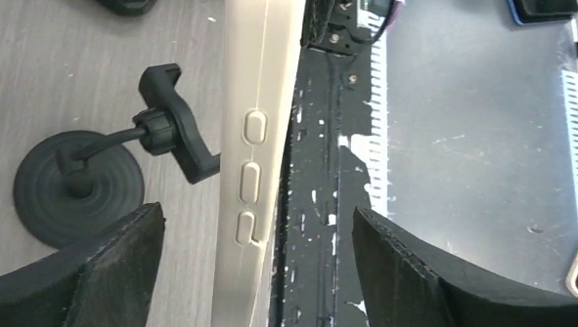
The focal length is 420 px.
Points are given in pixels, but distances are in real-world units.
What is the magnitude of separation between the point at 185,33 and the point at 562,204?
58.3 cm

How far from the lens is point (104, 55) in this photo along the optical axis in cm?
41.8

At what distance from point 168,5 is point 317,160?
24.0 centimetres

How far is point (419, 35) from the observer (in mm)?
596

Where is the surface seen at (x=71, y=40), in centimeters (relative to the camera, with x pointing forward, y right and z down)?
(40.7, -21.8, -12.3)

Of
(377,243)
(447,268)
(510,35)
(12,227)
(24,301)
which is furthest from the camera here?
(510,35)

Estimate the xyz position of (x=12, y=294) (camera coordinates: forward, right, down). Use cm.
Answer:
(6.8, -4.7, 2.2)

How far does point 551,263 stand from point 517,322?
65.7 centimetres

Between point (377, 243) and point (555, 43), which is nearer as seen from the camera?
point (377, 243)

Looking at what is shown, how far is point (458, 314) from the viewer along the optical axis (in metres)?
0.069

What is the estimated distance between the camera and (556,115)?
677 mm

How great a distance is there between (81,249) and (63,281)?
22 mm

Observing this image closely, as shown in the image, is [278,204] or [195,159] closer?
[195,159]

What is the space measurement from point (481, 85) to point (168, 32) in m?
0.444

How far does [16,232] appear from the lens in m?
0.356

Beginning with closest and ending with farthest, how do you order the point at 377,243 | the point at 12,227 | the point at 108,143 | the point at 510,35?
1. the point at 377,243
2. the point at 108,143
3. the point at 12,227
4. the point at 510,35

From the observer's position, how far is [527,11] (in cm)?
67.0

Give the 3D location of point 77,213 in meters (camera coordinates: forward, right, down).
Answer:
(0.366, -0.189, 0.045)

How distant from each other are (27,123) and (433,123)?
0.477 meters

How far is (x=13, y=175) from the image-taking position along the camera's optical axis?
36.4 centimetres

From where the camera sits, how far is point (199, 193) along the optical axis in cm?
43.0

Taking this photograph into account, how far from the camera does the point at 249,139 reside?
78 millimetres

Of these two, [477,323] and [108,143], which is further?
[108,143]
